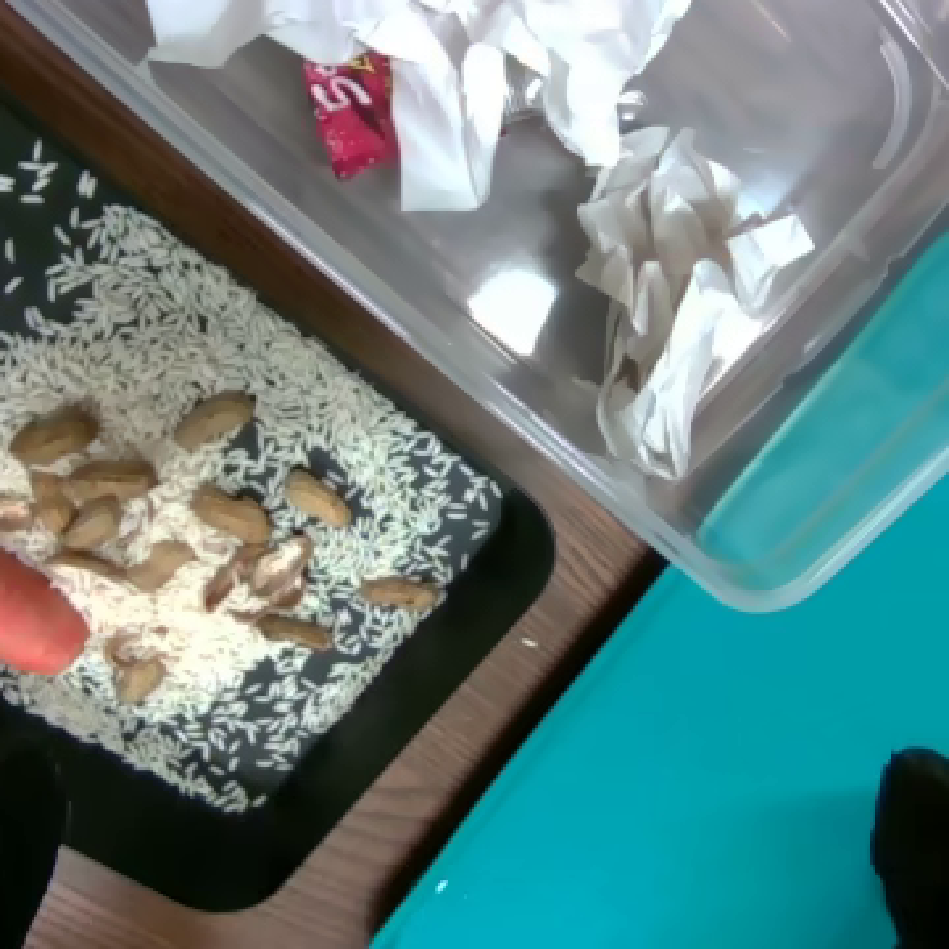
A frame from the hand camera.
Prompt: Estimate the true distance between the red wrapper at column 349, row 112 and the black tray at column 496, row 570.
Response: about 16 centimetres

Prompt: From this photo, how wide is the red wrapper?
Response: about 2 centimetres

